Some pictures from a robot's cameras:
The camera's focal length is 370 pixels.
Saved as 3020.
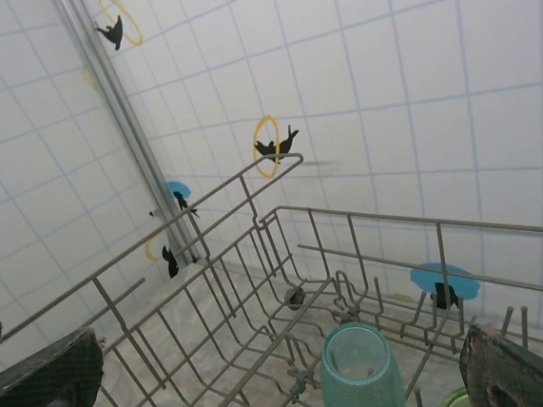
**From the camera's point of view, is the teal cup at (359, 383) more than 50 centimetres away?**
no

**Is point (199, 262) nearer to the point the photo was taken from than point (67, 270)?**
no

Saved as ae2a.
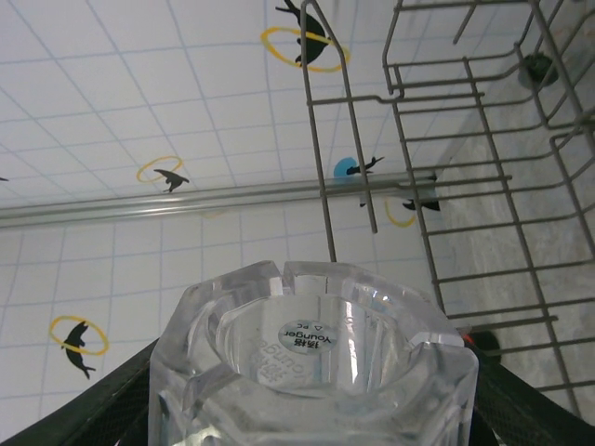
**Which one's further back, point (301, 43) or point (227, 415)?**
point (301, 43)

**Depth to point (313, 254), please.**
68.7 centimetres

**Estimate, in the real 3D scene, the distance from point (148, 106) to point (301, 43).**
21.9 centimetres

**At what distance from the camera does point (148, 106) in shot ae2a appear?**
47.1 centimetres

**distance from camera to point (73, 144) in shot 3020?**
69.3 centimetres

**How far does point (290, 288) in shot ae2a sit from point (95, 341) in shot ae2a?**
66.4 centimetres

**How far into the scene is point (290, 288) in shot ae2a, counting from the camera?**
10.5 centimetres

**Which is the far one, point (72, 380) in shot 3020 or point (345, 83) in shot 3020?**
point (345, 83) in shot 3020

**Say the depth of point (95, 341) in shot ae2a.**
63.2 centimetres

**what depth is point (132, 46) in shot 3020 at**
64.8 centimetres

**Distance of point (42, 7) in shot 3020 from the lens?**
64.6 centimetres

